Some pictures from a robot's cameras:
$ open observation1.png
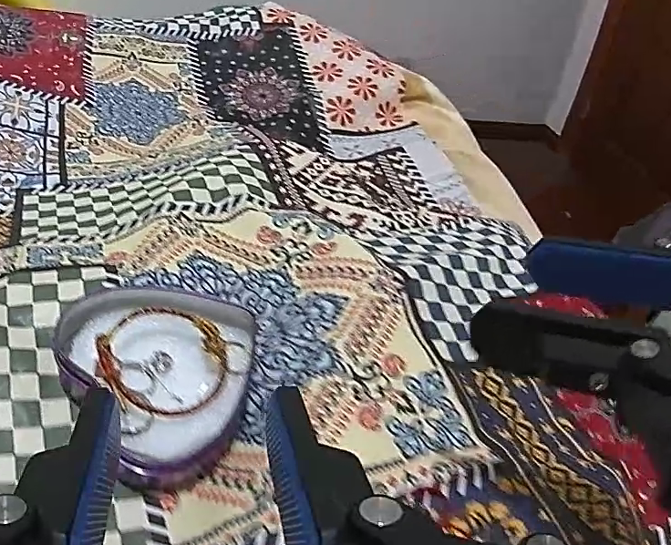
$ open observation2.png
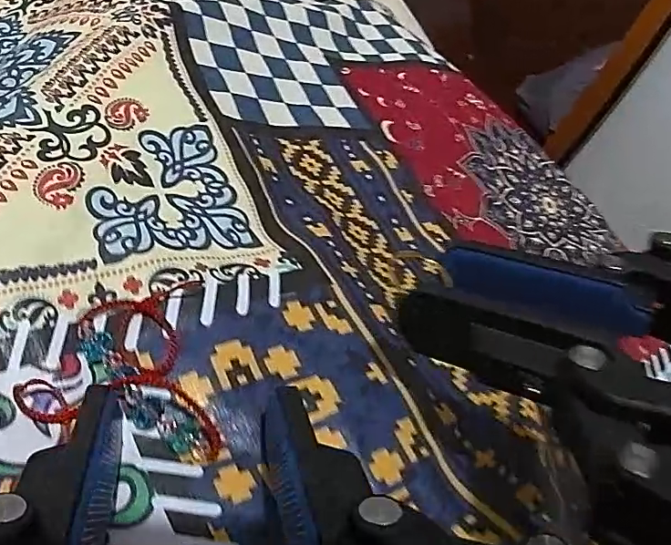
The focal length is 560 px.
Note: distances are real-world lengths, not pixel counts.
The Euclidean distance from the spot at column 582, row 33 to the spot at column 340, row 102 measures 168cm.
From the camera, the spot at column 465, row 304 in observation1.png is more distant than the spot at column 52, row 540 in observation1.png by 31cm.
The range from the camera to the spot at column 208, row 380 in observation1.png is 26cm.
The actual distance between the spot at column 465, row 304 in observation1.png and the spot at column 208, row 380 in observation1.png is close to 19cm.
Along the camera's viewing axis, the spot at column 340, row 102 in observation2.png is 26cm out.
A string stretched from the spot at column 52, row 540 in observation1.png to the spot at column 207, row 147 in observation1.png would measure 48cm.
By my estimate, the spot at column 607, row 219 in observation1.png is 189cm from the camera.
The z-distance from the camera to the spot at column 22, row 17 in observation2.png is 21cm.
